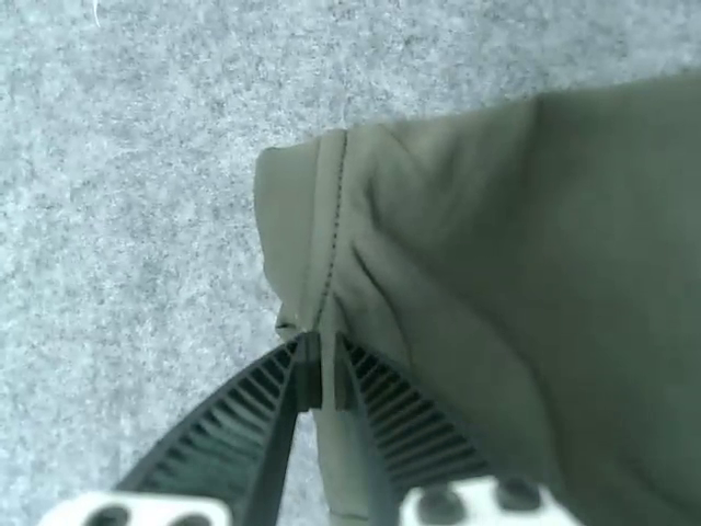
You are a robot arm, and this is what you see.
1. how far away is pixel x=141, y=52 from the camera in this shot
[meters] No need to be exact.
0.18 m
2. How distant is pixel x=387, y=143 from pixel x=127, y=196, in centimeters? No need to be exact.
9 cm
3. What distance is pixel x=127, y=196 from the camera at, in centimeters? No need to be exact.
18 cm
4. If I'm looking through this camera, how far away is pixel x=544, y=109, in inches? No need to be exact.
6 in
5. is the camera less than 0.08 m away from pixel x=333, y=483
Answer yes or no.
no
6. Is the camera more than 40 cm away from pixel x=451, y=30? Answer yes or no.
no
